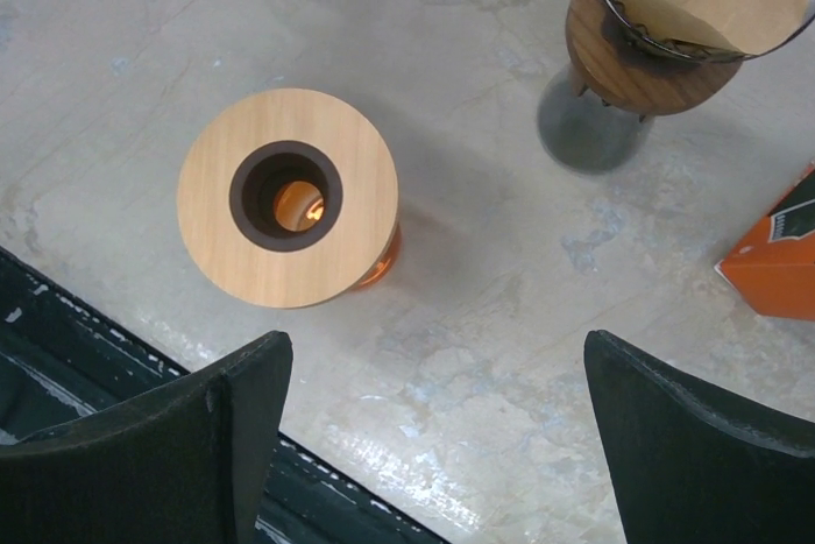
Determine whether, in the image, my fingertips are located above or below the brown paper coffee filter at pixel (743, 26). below
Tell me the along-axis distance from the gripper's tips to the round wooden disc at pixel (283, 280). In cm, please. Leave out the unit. 8.7
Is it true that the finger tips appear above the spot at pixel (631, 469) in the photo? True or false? true
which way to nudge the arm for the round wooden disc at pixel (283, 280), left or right left
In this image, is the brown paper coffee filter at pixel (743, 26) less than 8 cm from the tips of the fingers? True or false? false
